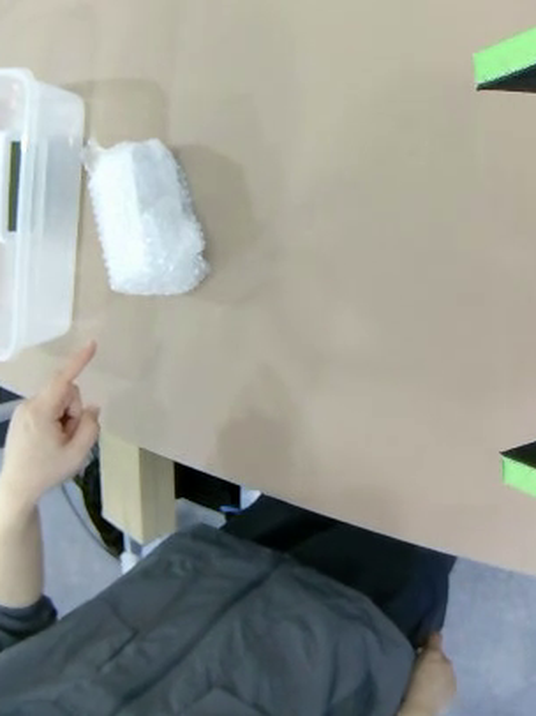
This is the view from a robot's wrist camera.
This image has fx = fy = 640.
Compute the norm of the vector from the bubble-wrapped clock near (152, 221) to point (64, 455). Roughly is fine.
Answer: 234 mm
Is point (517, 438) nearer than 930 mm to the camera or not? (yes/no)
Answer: yes
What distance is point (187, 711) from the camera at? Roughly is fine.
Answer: 542 mm
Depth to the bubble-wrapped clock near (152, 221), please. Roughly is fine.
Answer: 579 mm
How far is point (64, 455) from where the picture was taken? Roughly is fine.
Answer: 581 mm
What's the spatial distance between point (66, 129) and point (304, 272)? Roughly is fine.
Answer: 333 mm
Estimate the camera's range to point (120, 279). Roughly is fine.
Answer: 602 mm
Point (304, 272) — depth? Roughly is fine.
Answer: 581 mm
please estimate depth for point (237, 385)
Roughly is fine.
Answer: 645 mm
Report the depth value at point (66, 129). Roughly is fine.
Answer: 674 mm
